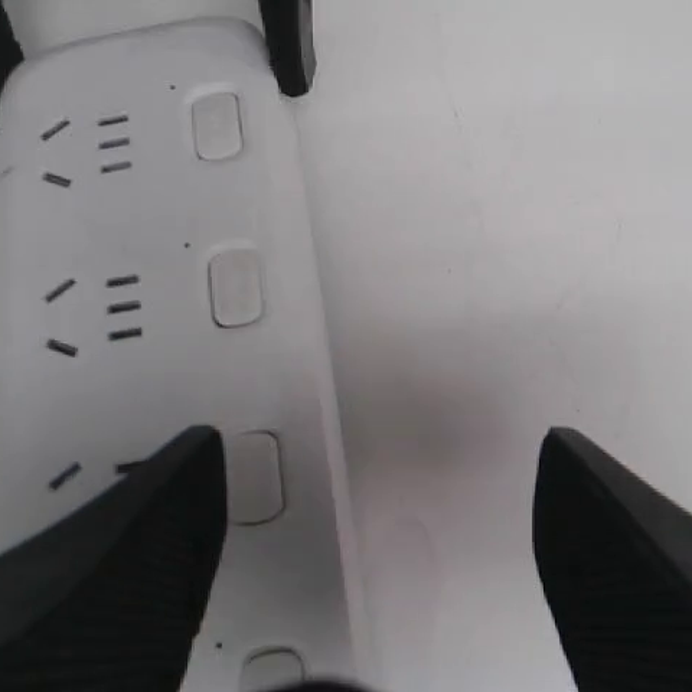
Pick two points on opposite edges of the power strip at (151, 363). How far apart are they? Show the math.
Actual size ≈ 7.1 cm
Endpoints: (1, 382), (326, 343)
Apparent size = √((326 − 1)² + (382 − 343)²) = 327 px
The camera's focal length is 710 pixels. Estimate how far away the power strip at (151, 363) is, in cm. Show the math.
Distance = focal length × actual size / apparent size = 710 × 7.1 / 327 = 15.4 cm
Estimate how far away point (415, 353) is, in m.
0.179
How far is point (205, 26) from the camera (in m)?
0.179
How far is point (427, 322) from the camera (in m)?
0.181
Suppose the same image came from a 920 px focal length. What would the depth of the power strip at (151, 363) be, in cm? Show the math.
Distance = focal length × actual size / apparent size = 920 × 7.1 / 327 = 20.0 cm
